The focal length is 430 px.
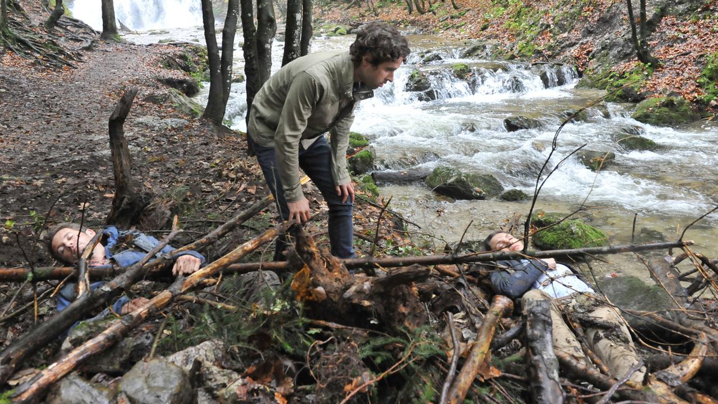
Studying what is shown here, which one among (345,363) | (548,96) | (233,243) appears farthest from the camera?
(548,96)

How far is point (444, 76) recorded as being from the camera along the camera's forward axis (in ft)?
53.9

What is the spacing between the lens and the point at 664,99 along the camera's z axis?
1278 centimetres

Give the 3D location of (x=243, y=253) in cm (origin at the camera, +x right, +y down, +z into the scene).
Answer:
(-74, 33, 272)

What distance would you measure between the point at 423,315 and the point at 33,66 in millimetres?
15358

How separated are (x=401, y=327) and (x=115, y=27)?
79.0 ft

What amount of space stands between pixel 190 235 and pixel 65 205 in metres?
1.94

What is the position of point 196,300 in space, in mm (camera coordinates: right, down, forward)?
(-964, 584, 2523)

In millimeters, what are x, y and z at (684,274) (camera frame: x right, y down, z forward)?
(2618, 585, 3424)

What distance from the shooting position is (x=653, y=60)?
14438mm

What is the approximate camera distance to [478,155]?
1047 cm

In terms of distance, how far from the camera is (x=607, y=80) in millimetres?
15523

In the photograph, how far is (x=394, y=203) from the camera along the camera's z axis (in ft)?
25.3

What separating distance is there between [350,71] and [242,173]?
3.78 metres

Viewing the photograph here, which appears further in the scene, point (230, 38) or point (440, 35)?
point (440, 35)

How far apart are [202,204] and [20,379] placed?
3405 mm

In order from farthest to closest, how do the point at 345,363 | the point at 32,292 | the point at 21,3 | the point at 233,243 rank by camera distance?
the point at 21,3 > the point at 233,243 > the point at 32,292 > the point at 345,363

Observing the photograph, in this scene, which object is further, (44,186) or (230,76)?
(230,76)

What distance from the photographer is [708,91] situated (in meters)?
12.8

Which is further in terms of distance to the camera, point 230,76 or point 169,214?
point 230,76

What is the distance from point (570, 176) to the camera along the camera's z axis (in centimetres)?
947

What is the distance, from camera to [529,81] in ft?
54.8

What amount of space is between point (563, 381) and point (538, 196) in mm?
6811
